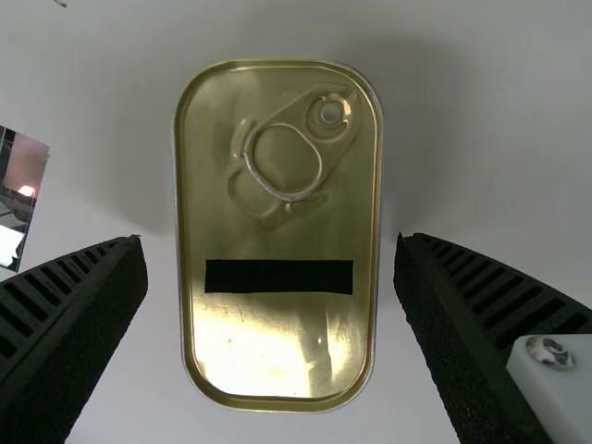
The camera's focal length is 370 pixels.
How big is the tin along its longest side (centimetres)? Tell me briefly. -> The longest side of the tin is approximately 10.9 cm.
